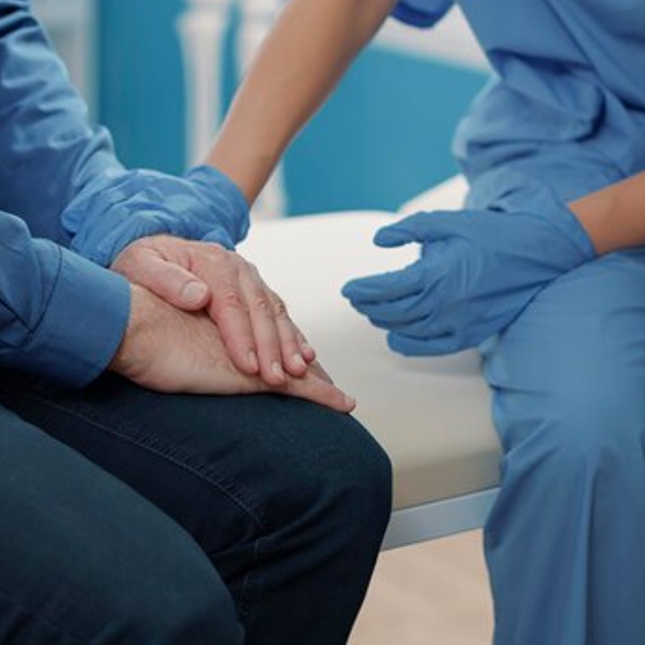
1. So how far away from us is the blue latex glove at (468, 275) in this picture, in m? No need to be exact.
2.01
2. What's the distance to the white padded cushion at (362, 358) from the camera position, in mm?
2043
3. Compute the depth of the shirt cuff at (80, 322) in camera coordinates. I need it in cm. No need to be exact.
178
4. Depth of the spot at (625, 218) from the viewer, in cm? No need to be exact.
203
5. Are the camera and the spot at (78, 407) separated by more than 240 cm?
no
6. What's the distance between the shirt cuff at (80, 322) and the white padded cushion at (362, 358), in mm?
348
